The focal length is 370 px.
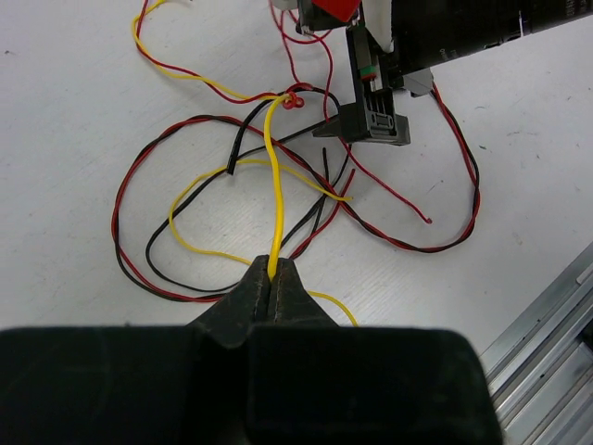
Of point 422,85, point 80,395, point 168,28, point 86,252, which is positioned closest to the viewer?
point 80,395

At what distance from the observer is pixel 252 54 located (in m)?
0.379

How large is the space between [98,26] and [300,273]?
1.064 ft

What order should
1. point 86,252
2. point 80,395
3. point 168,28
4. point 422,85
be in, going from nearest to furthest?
point 80,395
point 422,85
point 86,252
point 168,28

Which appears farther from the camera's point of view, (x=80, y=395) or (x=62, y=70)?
(x=62, y=70)

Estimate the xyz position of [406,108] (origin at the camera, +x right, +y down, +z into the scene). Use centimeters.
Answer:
(12.5, -12.6, 38.7)

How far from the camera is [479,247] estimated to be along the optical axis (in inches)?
14.69

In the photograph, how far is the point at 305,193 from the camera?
1.194 feet

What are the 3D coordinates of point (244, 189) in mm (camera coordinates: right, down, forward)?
(-45, -36, 359)

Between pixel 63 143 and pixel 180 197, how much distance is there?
0.125 m

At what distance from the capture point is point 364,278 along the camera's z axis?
0.358 m

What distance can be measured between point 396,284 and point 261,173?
0.172 metres

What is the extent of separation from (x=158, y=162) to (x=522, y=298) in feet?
1.285

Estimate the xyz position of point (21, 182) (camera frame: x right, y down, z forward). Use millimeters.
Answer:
(-253, -41, 340)

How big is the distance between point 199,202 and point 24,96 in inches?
7.88

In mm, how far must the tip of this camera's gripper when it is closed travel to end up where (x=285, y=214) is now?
212

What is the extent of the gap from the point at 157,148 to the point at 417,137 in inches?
10.50

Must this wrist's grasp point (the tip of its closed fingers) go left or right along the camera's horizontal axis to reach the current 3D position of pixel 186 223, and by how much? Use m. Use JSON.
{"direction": "left", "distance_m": 0.093}

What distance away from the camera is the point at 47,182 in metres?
0.342

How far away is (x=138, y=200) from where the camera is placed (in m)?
0.348

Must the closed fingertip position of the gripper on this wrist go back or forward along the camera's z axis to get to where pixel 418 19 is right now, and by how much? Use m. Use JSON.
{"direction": "forward", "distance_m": 0.047}

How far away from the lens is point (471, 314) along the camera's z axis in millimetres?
363

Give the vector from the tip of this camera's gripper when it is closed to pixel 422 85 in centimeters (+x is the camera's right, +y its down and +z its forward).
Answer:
(9.3, -11.0, 9.0)

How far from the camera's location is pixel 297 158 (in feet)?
1.174

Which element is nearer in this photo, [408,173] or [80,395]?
[80,395]

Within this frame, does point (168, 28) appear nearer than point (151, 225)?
No

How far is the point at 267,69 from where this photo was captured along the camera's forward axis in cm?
37.8
